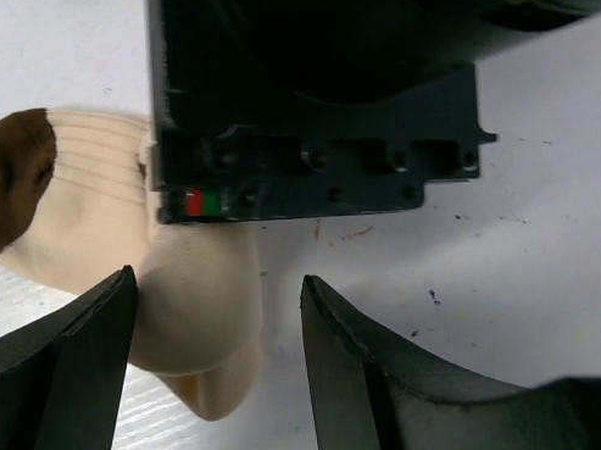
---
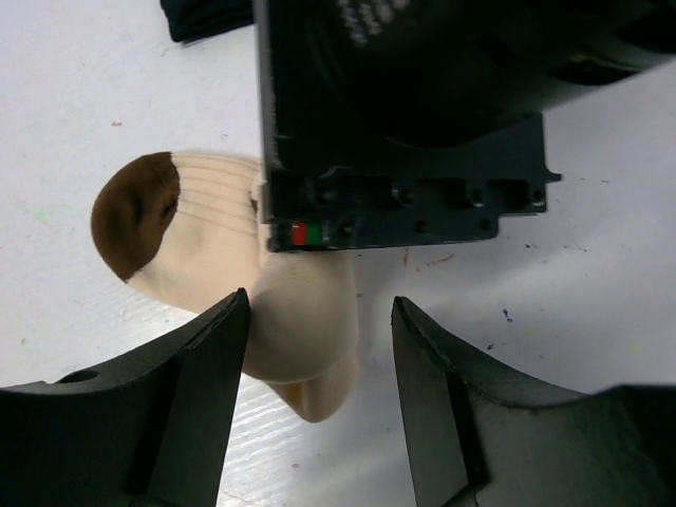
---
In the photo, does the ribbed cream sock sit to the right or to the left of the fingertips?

Left.

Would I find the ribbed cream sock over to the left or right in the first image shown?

Left.

